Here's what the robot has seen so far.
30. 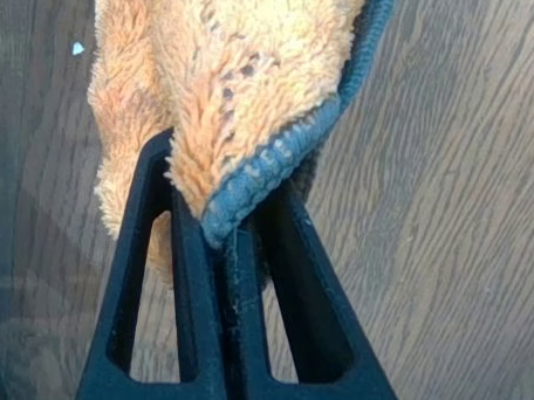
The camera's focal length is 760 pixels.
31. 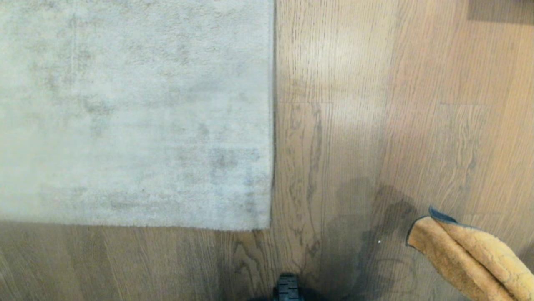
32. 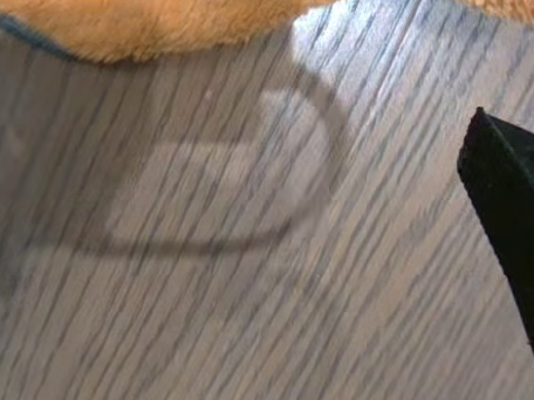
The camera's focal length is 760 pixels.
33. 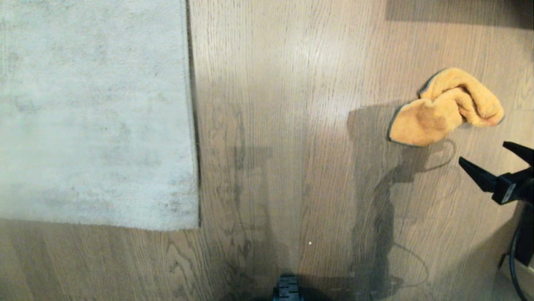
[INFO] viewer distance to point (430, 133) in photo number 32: 275 mm.
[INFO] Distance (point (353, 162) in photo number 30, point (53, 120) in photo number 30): 189 mm.
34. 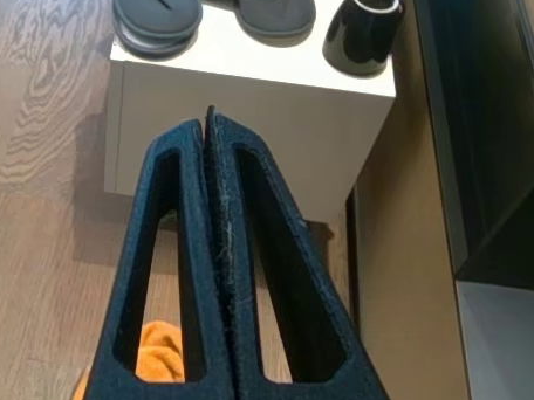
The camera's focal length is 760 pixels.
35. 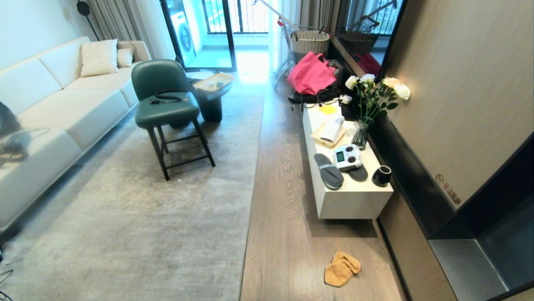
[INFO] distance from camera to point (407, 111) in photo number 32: 270 mm.
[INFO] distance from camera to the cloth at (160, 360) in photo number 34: 1157 mm.
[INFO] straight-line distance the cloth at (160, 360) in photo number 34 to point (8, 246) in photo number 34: 322 mm.
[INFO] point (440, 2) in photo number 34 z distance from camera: 1096 mm.
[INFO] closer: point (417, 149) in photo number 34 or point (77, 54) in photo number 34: Point (417, 149) in photo number 34.
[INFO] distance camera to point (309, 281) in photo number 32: 288 mm.
